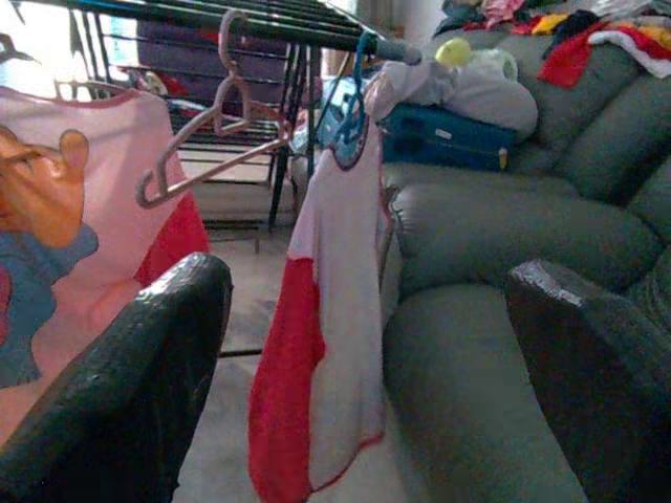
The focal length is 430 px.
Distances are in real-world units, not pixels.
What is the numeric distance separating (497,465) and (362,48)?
1.714ft

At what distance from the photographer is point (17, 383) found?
1.652 ft

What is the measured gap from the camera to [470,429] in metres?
0.546

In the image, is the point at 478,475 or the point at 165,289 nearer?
the point at 165,289

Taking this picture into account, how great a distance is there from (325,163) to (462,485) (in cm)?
42.7

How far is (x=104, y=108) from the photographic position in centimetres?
51.5

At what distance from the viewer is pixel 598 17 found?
1.155 meters

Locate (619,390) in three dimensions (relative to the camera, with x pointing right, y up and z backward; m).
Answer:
(0.043, -0.022, -0.064)

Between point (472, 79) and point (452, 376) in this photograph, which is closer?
point (452, 376)

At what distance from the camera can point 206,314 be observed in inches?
3.24

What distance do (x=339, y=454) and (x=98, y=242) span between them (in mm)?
432

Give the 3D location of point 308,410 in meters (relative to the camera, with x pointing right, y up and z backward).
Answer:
(-0.033, -0.198, -0.505)

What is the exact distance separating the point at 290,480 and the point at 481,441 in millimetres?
245

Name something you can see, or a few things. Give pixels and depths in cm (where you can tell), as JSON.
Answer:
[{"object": "empty pink hanger", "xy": [199, 143]}, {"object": "black drying rack", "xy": [210, 18], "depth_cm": 47.5}, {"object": "blue hanger", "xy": [355, 101]}]

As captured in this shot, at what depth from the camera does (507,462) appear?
0.496 meters

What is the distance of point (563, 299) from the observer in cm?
7.7

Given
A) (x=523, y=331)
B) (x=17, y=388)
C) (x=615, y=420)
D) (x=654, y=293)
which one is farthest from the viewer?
(x=654, y=293)

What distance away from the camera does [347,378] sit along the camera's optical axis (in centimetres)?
55.3
